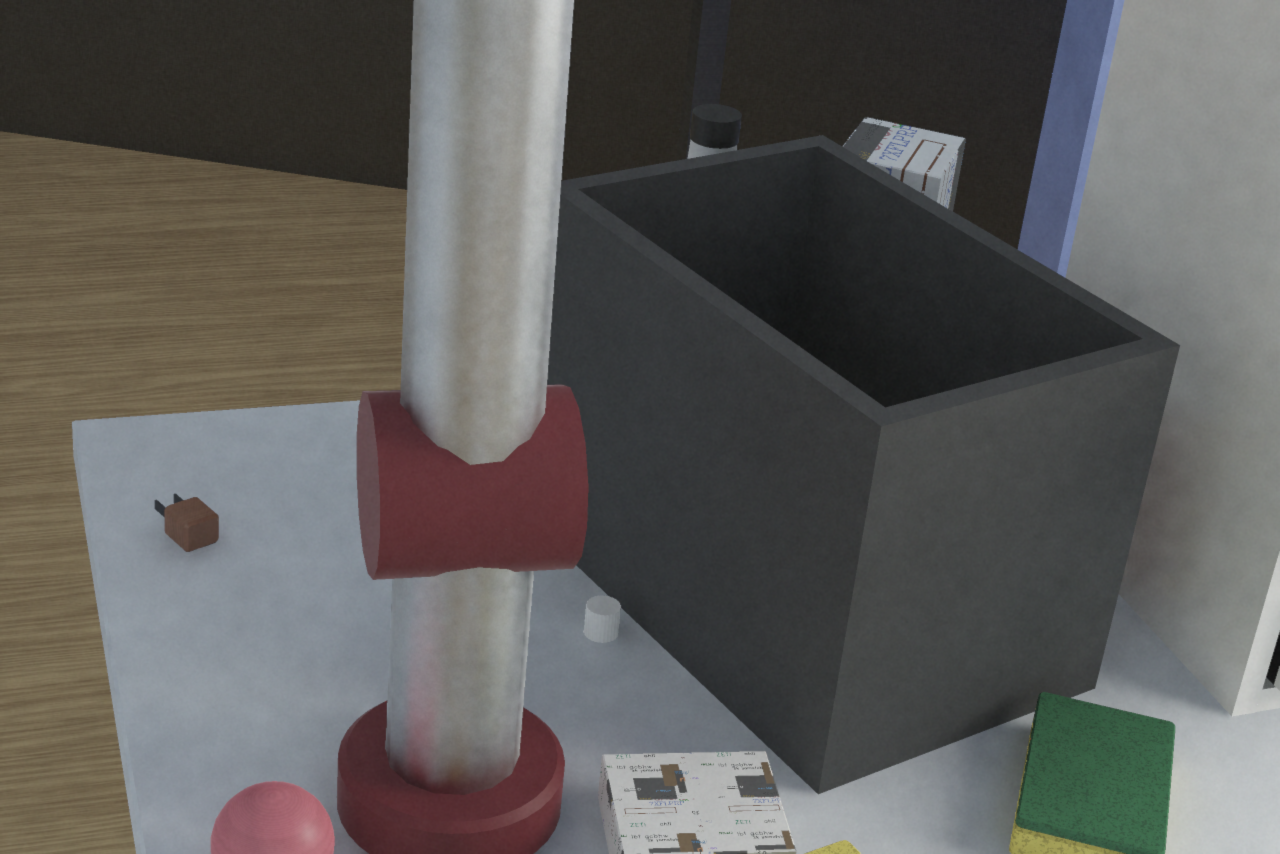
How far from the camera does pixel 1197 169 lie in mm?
1160

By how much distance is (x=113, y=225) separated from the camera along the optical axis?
365.3cm

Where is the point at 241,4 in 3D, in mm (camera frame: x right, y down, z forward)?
(-716, -759, 3770)

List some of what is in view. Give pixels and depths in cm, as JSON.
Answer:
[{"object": "sponge", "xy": [1094, 781], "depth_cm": 107.4}]

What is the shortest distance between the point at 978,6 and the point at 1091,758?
8.743 feet

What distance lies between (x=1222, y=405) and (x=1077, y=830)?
26.5 cm

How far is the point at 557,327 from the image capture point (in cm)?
120.7

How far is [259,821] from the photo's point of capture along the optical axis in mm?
948

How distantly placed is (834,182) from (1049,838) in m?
0.43

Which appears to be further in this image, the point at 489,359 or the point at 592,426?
the point at 592,426

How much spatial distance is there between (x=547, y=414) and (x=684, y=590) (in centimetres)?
24.8

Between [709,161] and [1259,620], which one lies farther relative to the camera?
[709,161]

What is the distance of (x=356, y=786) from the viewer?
100.5 cm

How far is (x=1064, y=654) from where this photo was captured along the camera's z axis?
1154 millimetres

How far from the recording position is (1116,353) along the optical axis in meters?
1.06

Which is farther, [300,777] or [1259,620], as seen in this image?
[1259,620]

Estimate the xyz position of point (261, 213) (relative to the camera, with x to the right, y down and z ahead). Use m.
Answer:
(-0.677, -0.382, 3.752)

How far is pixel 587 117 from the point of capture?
148.78 inches
